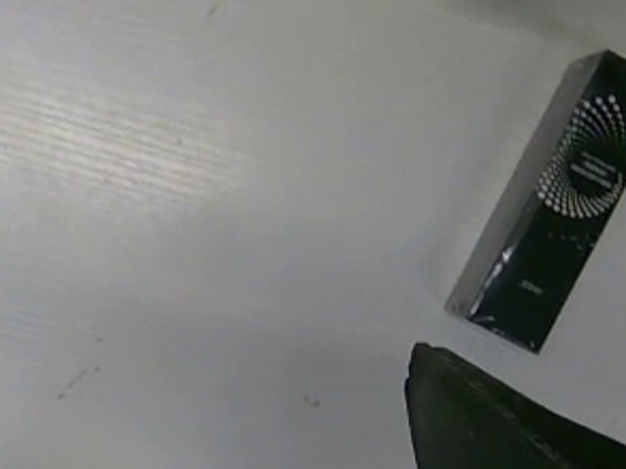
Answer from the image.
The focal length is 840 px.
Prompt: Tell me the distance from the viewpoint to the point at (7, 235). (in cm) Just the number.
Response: 42.6

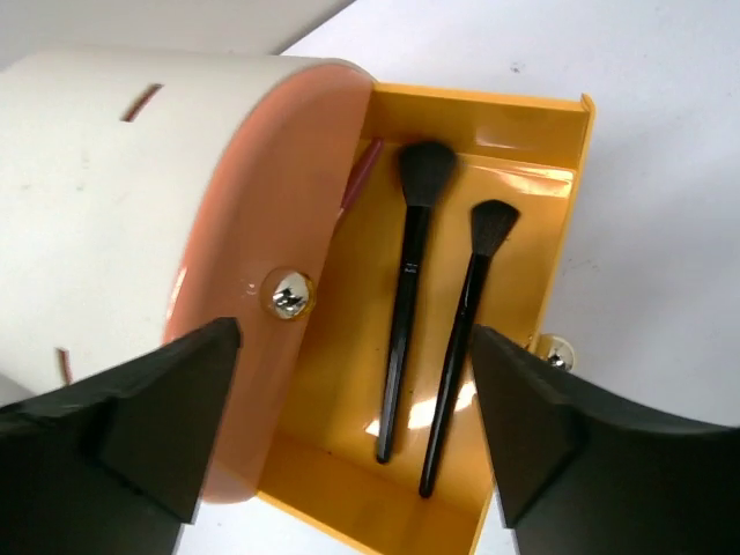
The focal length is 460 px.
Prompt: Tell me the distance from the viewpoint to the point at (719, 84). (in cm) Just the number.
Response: 31.8

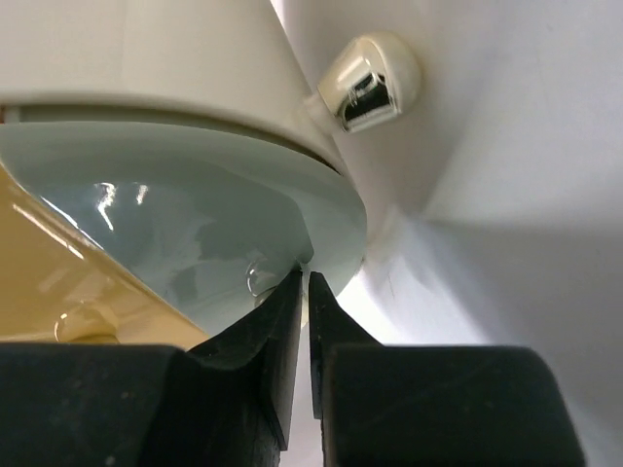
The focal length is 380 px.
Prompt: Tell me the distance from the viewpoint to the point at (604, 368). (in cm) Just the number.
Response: 7.4

